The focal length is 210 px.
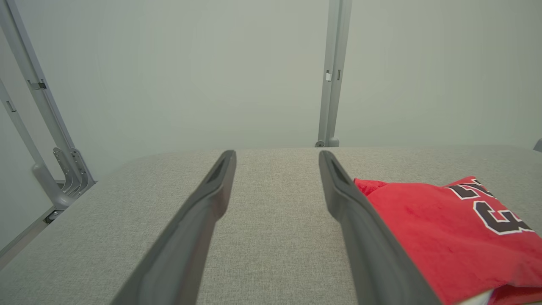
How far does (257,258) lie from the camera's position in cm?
24.0

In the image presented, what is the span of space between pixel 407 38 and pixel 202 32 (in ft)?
2.159

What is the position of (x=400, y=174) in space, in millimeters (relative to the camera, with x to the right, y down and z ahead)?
(238, 54, 377)

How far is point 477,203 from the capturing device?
0.776 feet

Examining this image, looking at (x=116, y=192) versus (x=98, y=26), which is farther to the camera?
(x=98, y=26)

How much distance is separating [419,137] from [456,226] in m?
0.732

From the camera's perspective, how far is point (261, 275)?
224 mm

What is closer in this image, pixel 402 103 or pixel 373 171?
pixel 373 171

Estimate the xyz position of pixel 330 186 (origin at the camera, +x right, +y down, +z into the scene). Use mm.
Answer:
(25, 17, 86)

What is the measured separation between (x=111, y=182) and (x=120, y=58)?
18.94 inches

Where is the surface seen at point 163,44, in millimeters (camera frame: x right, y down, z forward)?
(-341, -320, 646)

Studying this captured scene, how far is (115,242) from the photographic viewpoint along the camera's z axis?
0.263 meters

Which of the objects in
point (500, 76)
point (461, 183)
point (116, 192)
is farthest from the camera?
point (500, 76)

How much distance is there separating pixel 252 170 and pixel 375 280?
0.351 metres

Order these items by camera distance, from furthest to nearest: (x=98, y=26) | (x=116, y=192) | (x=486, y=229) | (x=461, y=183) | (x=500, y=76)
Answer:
(x=500, y=76)
(x=98, y=26)
(x=116, y=192)
(x=461, y=183)
(x=486, y=229)

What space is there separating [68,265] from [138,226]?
8.3 cm

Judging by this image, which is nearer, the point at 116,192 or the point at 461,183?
the point at 461,183

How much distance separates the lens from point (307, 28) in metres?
0.637

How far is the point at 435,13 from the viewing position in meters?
0.626

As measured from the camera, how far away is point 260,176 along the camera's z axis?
38.1 centimetres

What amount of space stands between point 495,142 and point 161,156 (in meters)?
1.255

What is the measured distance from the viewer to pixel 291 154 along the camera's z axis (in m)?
0.467

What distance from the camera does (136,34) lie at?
0.631 metres
